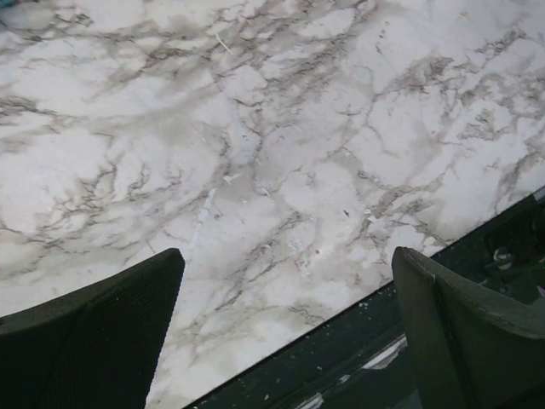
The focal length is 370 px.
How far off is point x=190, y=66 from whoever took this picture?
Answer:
approx. 0.363m
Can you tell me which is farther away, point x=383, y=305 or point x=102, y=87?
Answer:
point x=383, y=305
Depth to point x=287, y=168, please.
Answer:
approx. 0.383m
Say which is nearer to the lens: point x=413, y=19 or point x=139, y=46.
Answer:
point x=139, y=46
